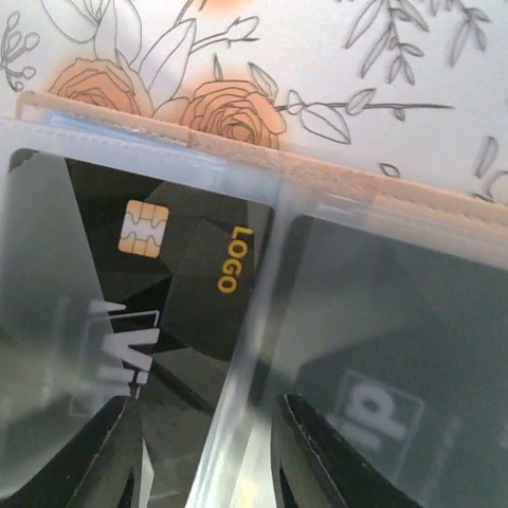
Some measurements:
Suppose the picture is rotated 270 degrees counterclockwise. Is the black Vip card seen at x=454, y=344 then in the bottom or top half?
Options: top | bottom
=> bottom
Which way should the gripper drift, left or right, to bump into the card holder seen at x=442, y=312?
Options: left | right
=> right
